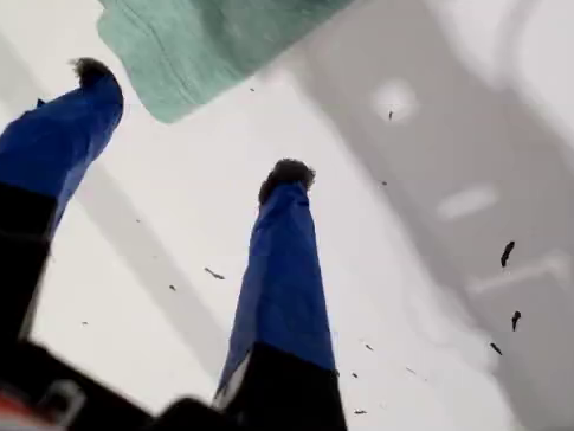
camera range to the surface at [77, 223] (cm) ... 29.1
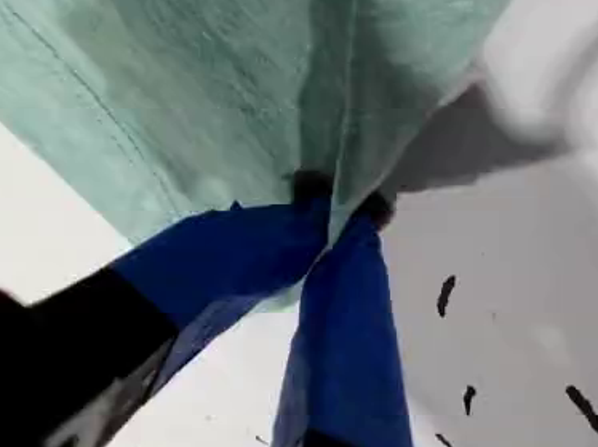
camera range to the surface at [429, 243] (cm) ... 15.9
